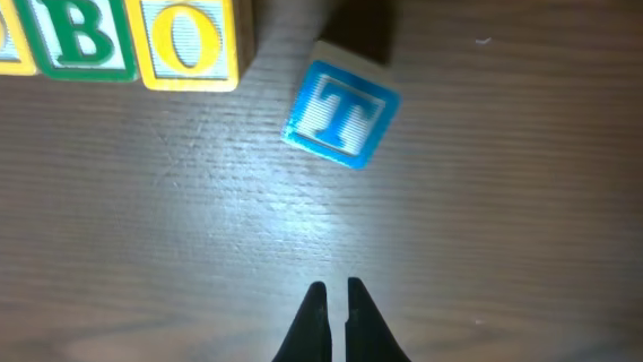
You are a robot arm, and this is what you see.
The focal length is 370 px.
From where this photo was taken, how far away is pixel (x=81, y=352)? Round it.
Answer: 23 cm from the camera.
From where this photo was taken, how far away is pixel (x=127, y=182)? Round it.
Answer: 17 cm from the camera.
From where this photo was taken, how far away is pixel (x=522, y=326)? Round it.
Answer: 21 cm from the camera.
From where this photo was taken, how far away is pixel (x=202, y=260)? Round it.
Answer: 19 cm from the camera.
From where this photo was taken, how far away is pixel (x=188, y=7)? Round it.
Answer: 10 cm from the camera.
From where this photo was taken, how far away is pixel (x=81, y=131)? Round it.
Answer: 15 cm from the camera.
